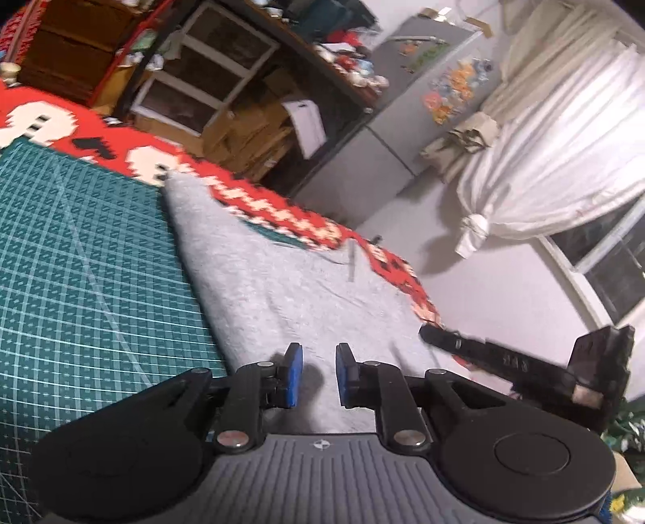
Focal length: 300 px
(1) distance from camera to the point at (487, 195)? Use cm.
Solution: 128cm.
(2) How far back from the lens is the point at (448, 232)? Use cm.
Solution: Looks like 150cm.
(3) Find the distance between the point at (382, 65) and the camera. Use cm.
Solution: 130cm or so.
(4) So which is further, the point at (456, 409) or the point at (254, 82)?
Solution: That's the point at (254, 82).
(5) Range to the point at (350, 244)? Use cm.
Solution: The camera is 38cm from the point at (350, 244).
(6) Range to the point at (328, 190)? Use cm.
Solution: Depth: 153cm.
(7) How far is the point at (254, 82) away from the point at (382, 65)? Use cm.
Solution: 69cm
